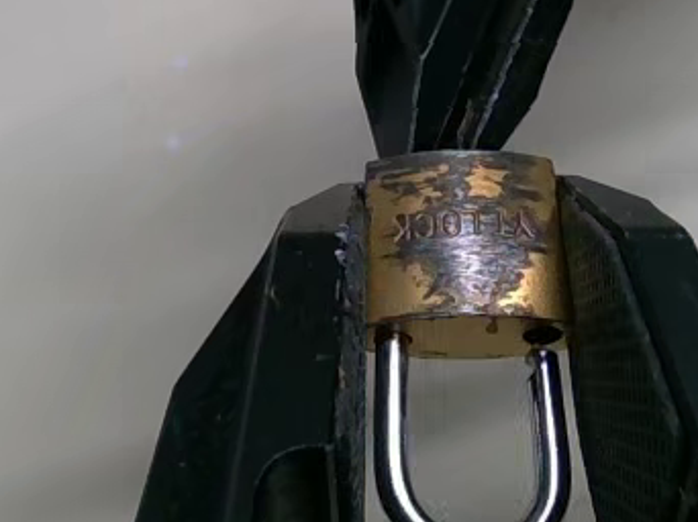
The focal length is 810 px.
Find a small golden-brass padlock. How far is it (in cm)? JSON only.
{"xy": [462, 264], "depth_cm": 8.7}
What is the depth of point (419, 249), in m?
0.09
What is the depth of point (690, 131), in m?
0.21
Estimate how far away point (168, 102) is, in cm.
25.6
